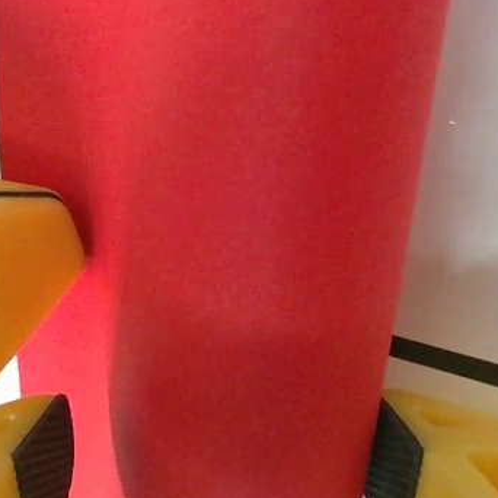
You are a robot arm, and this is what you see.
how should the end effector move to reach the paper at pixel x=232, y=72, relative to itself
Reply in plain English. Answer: The paper at pixel x=232, y=72 is 0.2cm right, 5.5cm up and 0.7cm forward.
